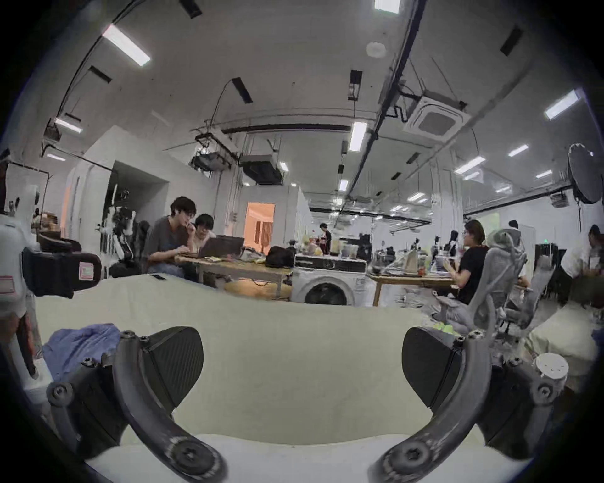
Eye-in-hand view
Tell me how far into the scene point column 333, row 166 sits, measured from the camera. In cm, please. Just the number.
814.4
is the camera less than 59 centimetres away from point column 331, row 394
Return a boolean.
True
Report the depth value at point column 263, row 375. In cm, please. Just the number.
38.0
Estimate the real-world distance between point column 263, row 375 and point column 224, row 376. In cm, please. Just the number.
10.3
Need the camera-distance difference: point column 364, row 324 minus point column 224, row 376. In cm, please. Just the number.
44.3
Give the depth of point column 355, row 197 relative to the camera. In cm, please. Just the number.
838.7
Quick sanity check: point column 350, row 333 more than 150 centimetres out from the camera? Return a boolean.
False
Distance of point column 331, row 394 relative to point column 333, row 166 in cm? Just the number.
893.1
